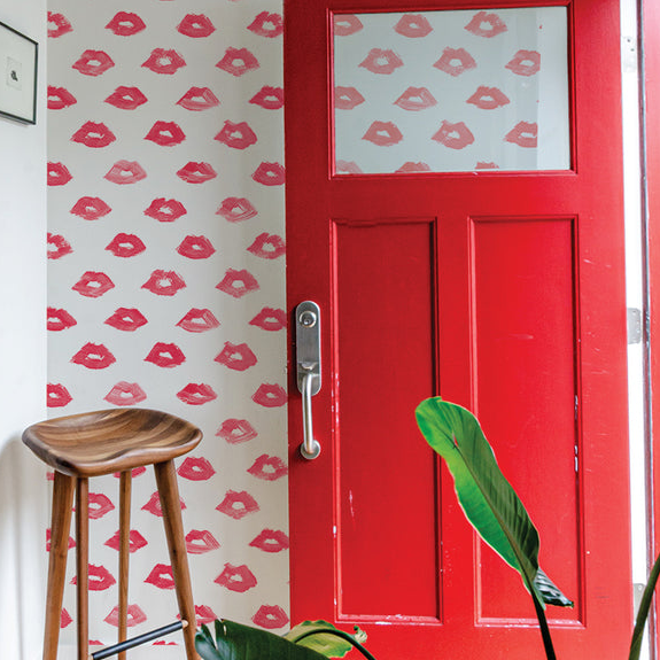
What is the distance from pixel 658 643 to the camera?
218cm

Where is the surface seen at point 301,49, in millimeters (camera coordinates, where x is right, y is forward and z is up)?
(-79, 2246, 773)

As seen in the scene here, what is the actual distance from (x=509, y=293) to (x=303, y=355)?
0.60 m

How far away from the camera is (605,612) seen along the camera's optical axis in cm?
219

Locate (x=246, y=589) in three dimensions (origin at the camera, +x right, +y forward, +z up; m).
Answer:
(-0.25, 2.42, -0.77)

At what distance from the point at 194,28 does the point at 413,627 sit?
1.83 meters

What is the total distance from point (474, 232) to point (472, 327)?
0.87 ft

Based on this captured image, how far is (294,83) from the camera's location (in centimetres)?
225

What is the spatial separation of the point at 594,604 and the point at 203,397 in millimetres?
1235

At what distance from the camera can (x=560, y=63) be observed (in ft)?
7.29

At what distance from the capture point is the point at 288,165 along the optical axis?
89.0 inches

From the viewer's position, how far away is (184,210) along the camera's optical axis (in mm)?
2416

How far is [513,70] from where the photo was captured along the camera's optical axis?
225 centimetres

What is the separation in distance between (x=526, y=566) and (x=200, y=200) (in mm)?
1609

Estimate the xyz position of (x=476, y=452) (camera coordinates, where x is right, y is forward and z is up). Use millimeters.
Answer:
(214, 1183, -179)

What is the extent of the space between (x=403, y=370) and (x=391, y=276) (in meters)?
0.27

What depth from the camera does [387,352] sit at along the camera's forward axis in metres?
2.29

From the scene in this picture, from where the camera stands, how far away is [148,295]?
243cm
